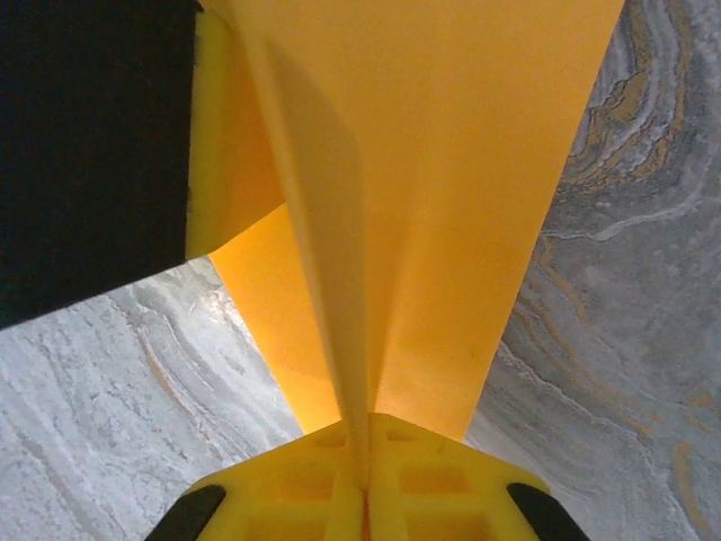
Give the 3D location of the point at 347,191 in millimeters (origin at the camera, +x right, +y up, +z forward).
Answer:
(-3, 18, 98)

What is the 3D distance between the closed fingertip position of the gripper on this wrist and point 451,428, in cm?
2.5

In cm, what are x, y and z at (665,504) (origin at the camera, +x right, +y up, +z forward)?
(6.9, -5.3, 9.9)

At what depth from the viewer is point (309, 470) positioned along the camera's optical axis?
0.071 m

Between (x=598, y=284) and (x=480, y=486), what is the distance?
2.12 inches

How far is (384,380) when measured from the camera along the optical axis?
0.107 meters

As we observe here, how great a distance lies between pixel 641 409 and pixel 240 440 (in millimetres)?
100

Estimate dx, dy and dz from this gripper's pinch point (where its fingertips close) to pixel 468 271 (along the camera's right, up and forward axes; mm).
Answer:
(23, 35, 5)

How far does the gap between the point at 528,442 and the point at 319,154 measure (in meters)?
0.082

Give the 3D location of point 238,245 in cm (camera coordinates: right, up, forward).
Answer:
(-3.1, 0.6, 10.9)

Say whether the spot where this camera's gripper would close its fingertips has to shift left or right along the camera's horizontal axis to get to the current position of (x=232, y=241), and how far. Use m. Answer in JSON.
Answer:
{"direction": "left", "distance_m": 0.033}

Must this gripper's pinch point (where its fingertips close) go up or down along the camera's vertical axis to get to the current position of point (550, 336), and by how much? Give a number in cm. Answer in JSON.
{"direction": "up", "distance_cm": 2.1}

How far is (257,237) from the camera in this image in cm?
10.8

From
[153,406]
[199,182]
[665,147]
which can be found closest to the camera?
[199,182]

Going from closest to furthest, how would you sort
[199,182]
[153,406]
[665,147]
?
[199,182], [665,147], [153,406]

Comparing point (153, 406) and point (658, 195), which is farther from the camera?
point (153, 406)

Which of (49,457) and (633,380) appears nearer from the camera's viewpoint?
(633,380)

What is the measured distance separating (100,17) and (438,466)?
7.7cm

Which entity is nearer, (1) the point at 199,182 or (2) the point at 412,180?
(1) the point at 199,182

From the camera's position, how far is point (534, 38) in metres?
0.087

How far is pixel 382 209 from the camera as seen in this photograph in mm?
99

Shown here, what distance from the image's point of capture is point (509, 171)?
93 millimetres

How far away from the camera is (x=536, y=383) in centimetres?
10.1

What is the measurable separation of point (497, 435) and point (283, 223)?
7.2cm

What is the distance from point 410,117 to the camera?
3.69 inches

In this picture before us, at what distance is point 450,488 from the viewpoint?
0.071 meters

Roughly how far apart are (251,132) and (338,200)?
0.029 meters
